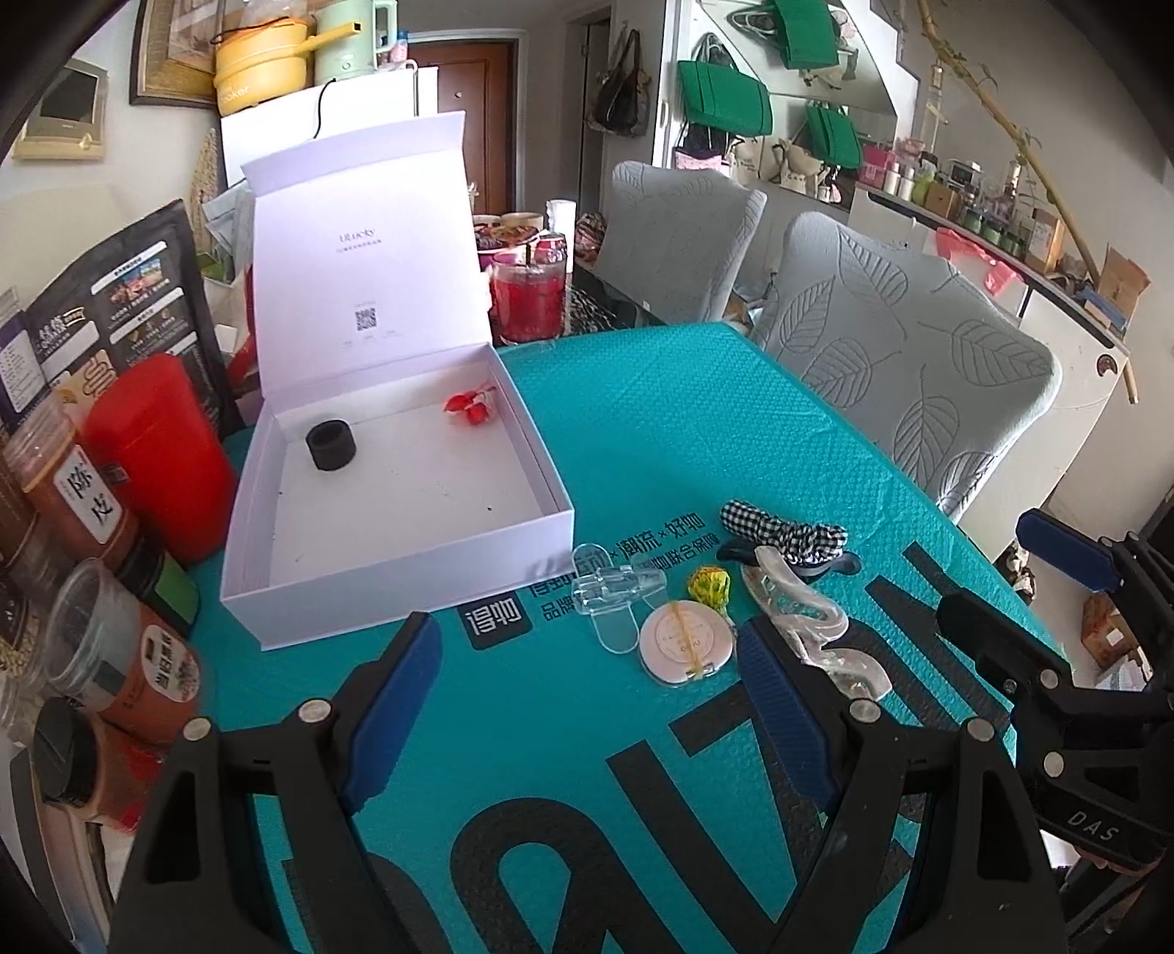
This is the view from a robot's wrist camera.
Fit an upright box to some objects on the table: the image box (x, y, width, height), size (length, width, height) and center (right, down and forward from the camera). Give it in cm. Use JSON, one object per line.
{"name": "checkered hair clip", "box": [720, 500, 128, 66], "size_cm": [8.4, 2.3, 5.4], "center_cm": [12.4, 3.9, 27.6]}
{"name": "yellow wrapped candy", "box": [687, 566, 44, 50], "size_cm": [2.8, 1.8, 2.4], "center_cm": [7.5, 7.1, 26.2]}

